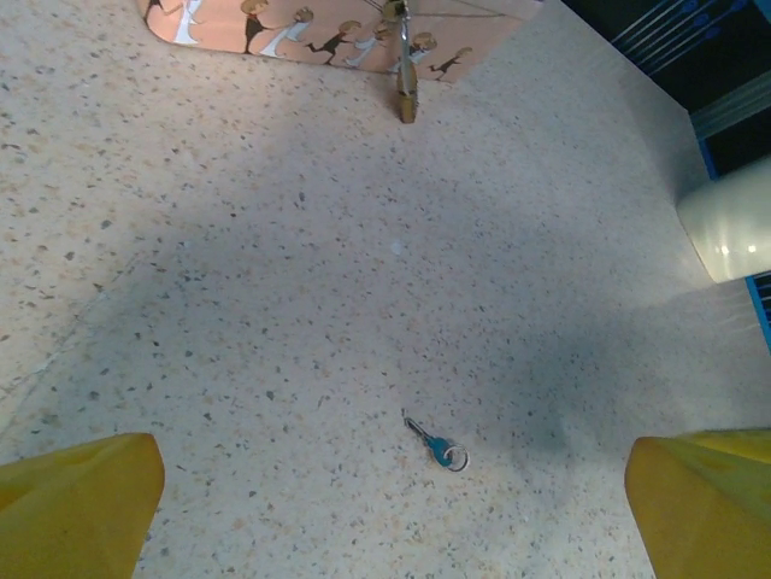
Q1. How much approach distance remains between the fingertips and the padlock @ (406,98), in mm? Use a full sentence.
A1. Moving straight along its axis, the tool tip reaches the level of the padlock @ (406,98) after 257 millimeters.

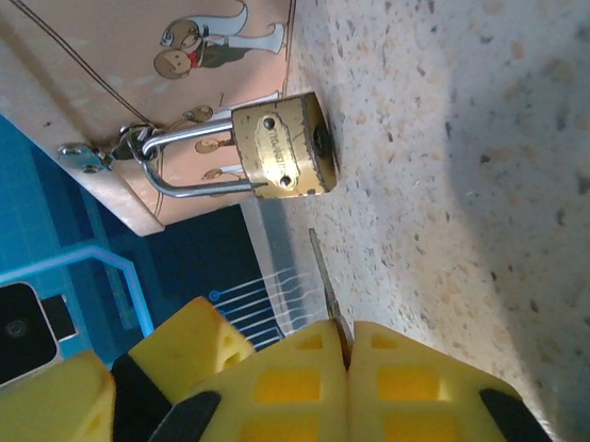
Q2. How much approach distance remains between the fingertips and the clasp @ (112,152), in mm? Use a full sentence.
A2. Moving straight along its axis, the tool tip reaches the level of the clasp @ (112,152) after 74 millimeters.

